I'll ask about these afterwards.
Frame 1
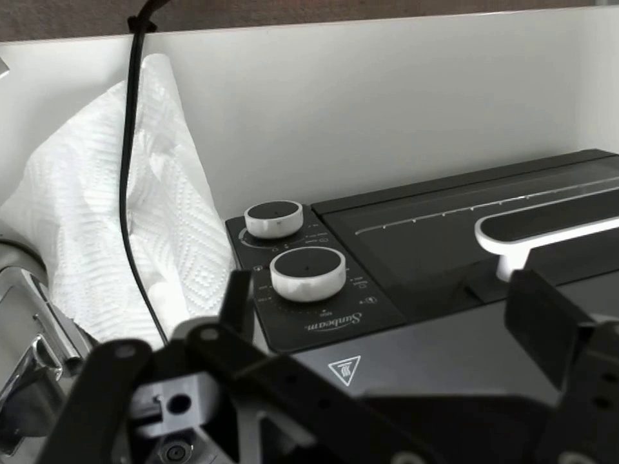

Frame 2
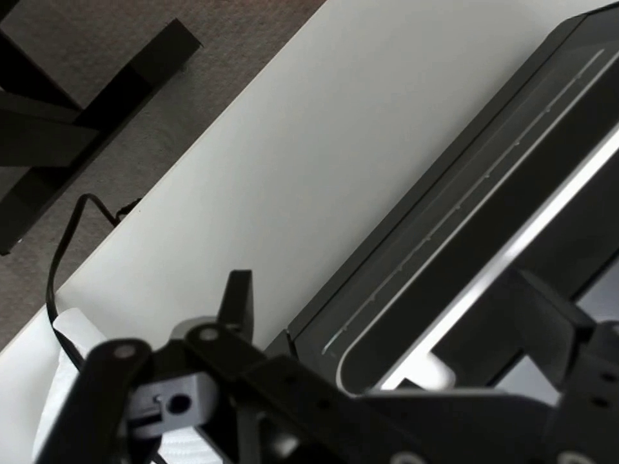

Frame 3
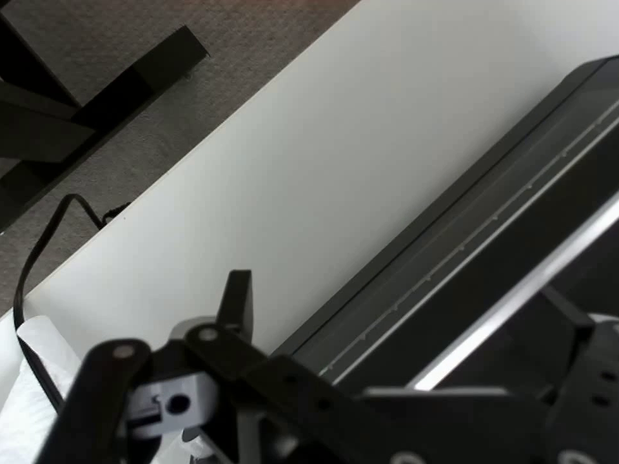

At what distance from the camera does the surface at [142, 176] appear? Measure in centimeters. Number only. 102.6
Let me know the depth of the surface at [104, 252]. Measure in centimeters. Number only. 34.0
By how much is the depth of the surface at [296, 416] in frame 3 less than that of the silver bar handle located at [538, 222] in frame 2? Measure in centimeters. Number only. 8.3
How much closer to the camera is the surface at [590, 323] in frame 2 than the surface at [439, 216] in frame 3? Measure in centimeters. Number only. 19.7
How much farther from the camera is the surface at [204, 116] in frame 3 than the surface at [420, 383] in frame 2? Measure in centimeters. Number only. 84.2
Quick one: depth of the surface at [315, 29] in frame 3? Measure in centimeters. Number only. 101.0
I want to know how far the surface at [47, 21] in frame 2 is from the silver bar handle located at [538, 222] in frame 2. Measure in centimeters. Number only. 110.1
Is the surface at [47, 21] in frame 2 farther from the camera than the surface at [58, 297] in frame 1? yes
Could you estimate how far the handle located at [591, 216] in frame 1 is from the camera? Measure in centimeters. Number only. 26.4
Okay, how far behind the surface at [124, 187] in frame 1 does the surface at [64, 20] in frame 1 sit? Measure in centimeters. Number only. 62.2
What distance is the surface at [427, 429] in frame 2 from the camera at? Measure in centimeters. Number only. 8.7
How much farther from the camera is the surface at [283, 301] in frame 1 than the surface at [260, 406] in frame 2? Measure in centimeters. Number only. 17.3
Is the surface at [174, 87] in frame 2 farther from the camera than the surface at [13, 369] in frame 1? yes
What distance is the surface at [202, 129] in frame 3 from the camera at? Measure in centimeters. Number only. 101.8
